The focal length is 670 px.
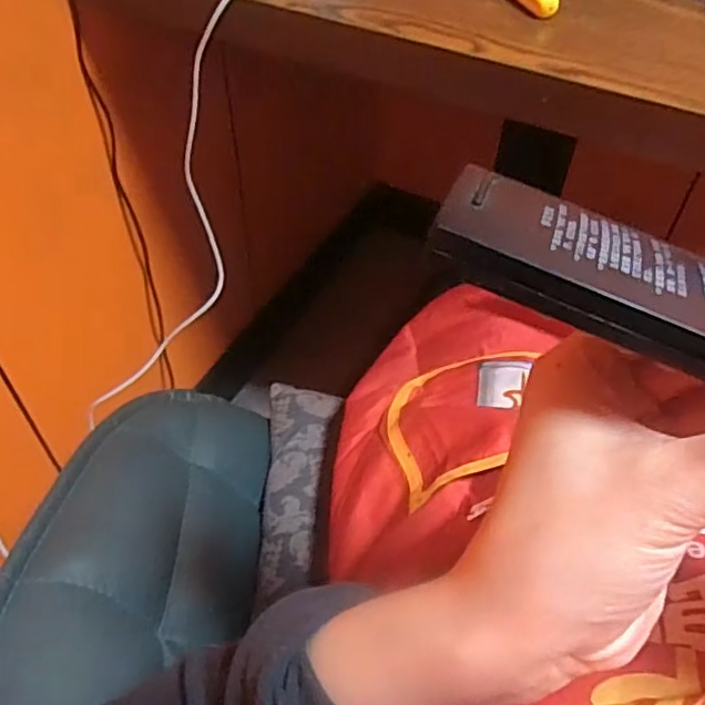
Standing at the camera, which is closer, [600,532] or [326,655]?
[600,532]

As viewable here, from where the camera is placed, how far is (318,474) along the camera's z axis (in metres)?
0.515

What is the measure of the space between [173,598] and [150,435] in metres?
0.111

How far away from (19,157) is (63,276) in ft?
0.471

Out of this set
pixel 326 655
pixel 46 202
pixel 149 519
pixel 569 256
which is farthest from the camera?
pixel 46 202

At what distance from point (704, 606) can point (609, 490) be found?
0.132 meters

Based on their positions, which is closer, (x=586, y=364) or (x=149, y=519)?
(x=586, y=364)

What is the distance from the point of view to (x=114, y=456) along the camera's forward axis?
42.9 centimetres

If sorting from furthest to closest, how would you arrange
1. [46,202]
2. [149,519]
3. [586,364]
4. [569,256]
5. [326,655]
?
1. [46,202]
2. [149,519]
3. [326,655]
4. [586,364]
5. [569,256]

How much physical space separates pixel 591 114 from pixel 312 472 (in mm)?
328

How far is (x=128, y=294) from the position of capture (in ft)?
2.653

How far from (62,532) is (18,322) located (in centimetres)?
39.0

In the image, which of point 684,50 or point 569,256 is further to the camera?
point 684,50

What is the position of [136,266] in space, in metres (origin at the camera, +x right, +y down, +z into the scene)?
(-0.258, -0.102, 0.804)

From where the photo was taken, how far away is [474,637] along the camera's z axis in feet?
0.575

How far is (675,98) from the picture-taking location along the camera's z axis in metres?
0.430

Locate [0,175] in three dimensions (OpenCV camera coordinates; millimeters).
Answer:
(-320, -161, 615)

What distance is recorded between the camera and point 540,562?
16.7cm

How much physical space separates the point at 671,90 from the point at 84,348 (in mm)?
648

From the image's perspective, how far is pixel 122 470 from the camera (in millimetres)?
427

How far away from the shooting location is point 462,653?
0.176 metres

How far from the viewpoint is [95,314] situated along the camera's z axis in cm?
78.2

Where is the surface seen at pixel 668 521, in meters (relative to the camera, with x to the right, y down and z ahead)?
(0.076, 0.041, 0.158)
